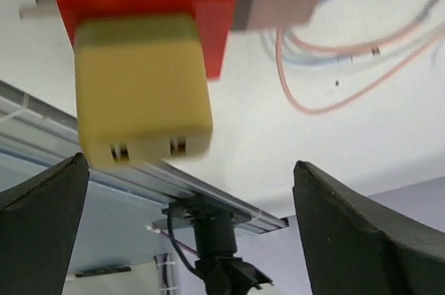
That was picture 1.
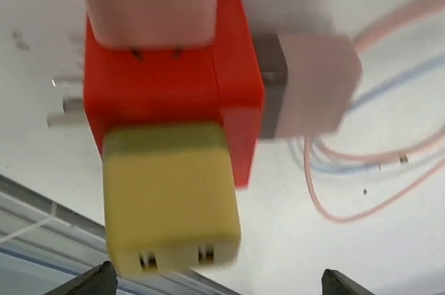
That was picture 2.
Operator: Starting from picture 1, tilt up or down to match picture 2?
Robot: up
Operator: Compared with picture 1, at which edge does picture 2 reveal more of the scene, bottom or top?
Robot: top
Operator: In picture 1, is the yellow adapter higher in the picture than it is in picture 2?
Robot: yes
